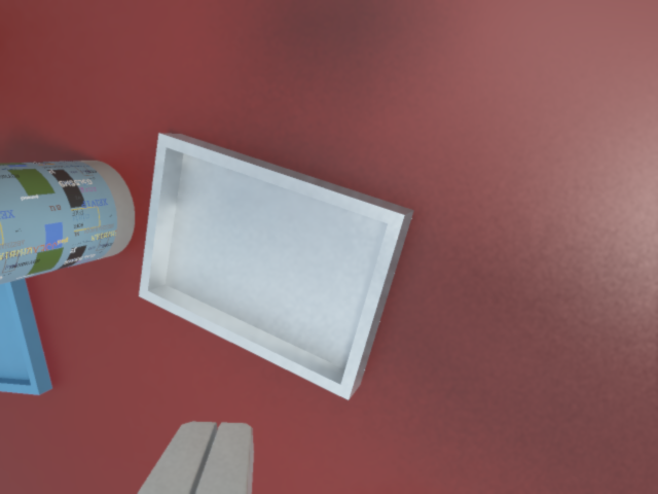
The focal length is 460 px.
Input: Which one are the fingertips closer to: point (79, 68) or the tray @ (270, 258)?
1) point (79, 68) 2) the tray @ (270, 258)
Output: 2
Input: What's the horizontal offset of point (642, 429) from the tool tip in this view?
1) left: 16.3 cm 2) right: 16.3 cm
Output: 2
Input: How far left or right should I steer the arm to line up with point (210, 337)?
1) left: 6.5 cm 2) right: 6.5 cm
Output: 1
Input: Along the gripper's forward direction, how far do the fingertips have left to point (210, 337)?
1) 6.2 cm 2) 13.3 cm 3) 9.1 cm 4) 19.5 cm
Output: 4
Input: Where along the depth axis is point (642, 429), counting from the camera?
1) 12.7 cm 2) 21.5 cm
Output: 2
